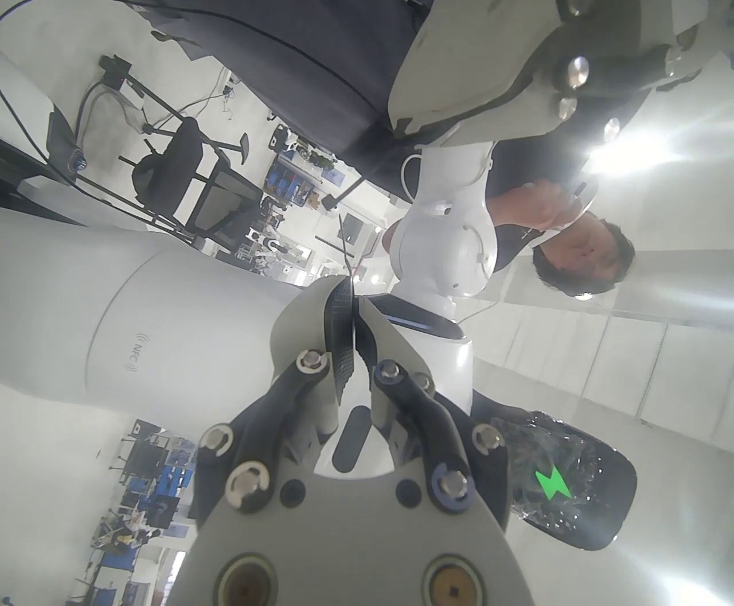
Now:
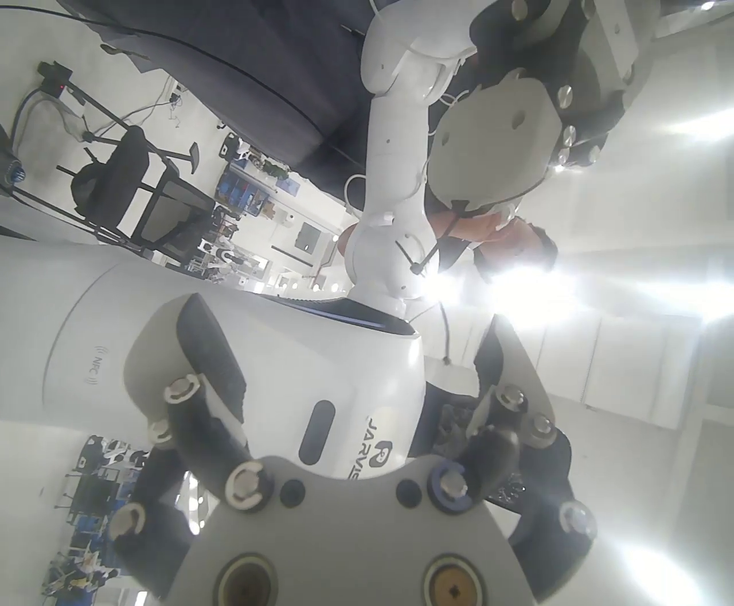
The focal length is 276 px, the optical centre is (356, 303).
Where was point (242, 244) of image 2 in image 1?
[287, 234]
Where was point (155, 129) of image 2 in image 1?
[208, 121]
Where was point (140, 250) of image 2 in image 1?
[192, 238]
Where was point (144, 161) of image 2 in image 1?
[198, 152]
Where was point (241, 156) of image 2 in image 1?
[289, 147]
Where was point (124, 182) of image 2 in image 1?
[179, 172]
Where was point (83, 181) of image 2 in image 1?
[142, 170]
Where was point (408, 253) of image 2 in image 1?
[465, 247]
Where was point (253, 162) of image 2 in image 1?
[300, 153]
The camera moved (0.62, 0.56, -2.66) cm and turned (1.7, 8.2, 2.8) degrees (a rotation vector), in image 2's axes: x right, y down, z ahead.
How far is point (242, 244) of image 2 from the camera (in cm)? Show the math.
Match in image 1: (287, 234)
Lens distortion: small
Corrected for the turn = (287, 234) rotated by (-1.7, -8.2, -2.8) degrees = (241, 244)
Parallax in x = 241 - 242 = -1 px, too small to triangulate
Depth by eye: about 486.2 cm
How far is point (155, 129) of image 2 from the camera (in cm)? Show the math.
Match in image 1: (208, 121)
Lens distortion: too large to triangulate
Depth by eye: about 200.4 cm
